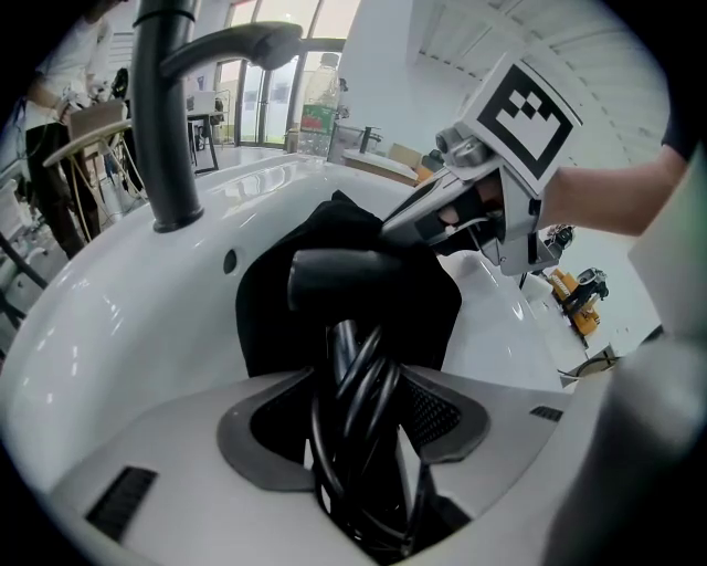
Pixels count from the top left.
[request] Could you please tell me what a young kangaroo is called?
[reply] A young kangaroo is called a joey.
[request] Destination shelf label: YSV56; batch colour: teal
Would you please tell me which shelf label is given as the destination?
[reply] Shelf YSV56
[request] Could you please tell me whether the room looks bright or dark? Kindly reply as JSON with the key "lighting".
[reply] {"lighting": "bright"}
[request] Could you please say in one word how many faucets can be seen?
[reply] One
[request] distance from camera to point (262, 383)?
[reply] approx. 0.074 metres
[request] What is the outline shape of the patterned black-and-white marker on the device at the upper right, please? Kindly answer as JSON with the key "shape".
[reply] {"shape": "square"}
